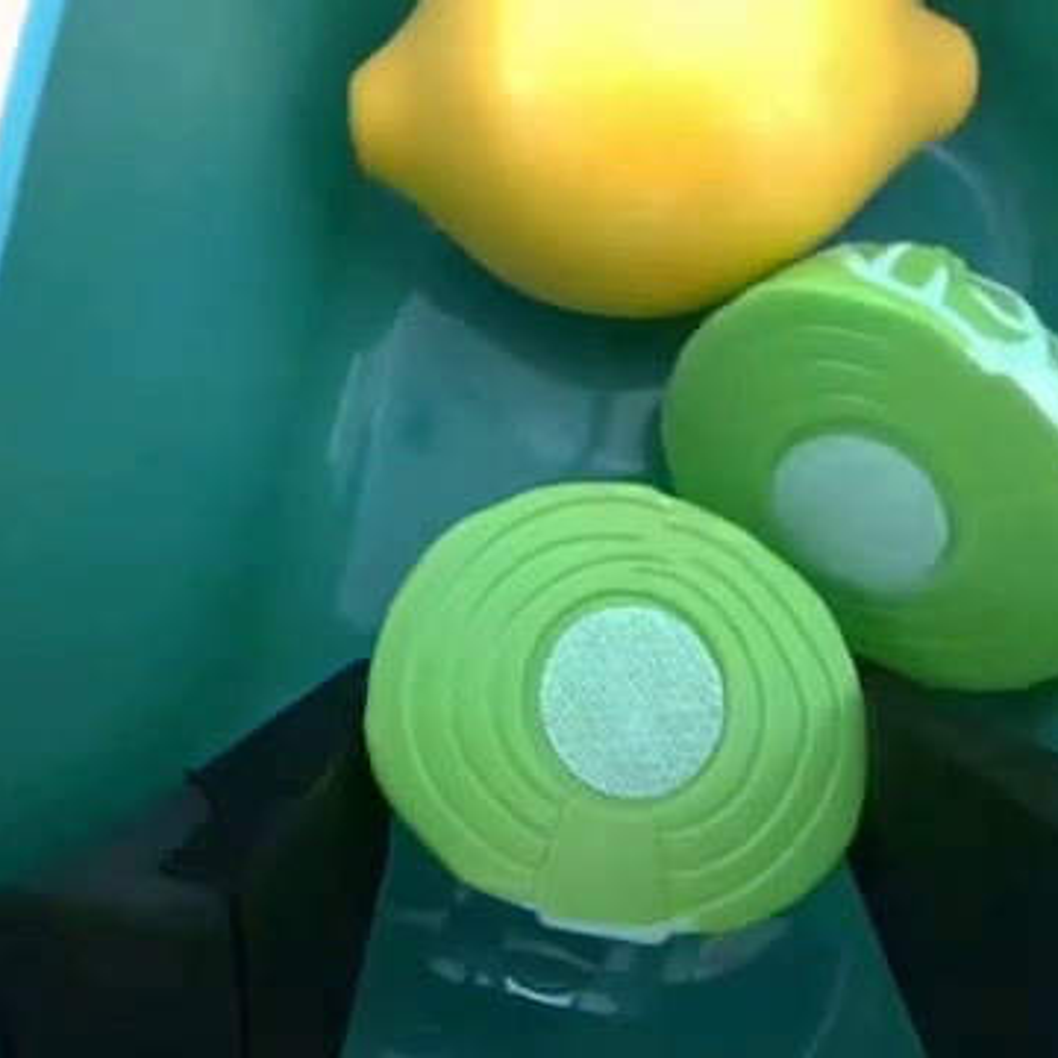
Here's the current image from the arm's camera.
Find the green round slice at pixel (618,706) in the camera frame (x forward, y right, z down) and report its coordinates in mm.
(89, 9, 16)

